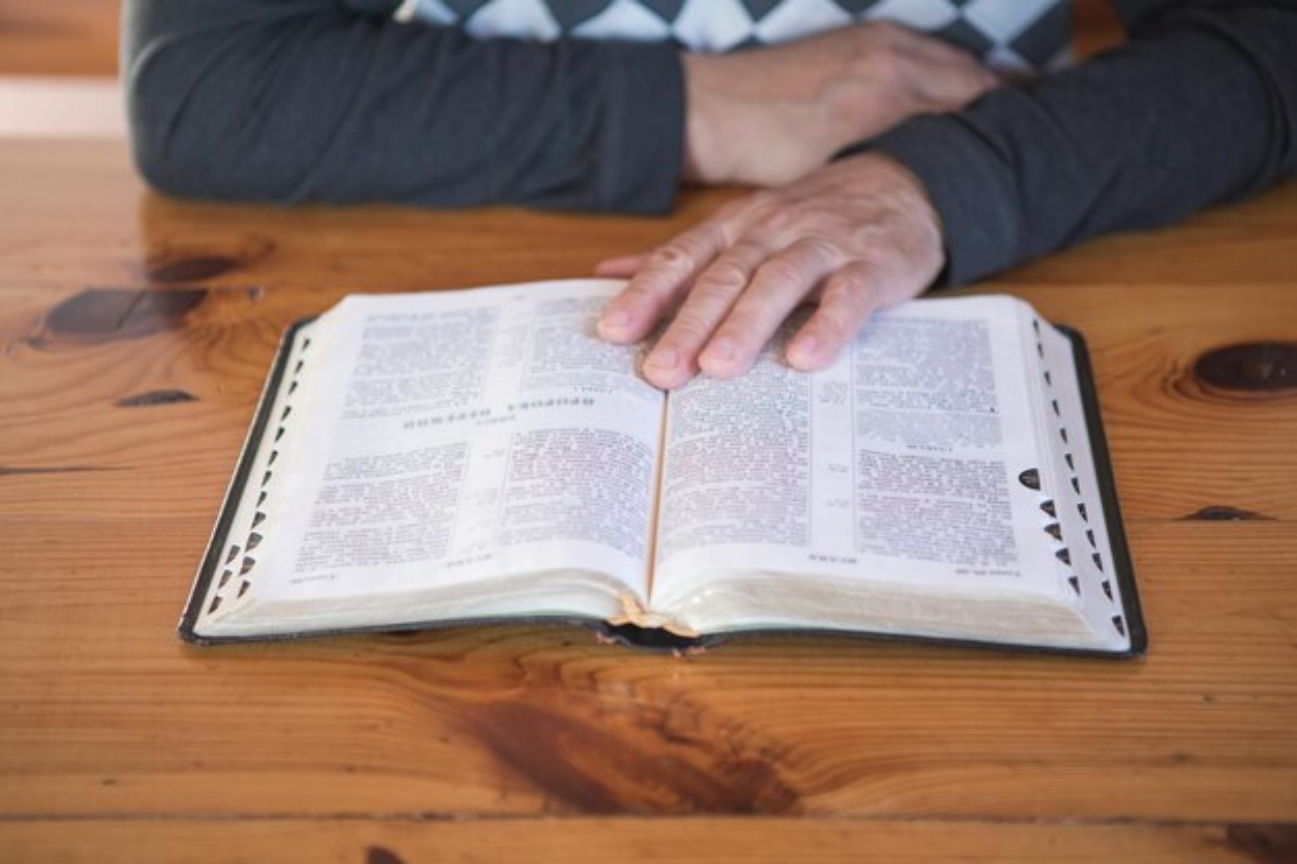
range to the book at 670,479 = 78 cm
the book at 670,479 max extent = 34 cm
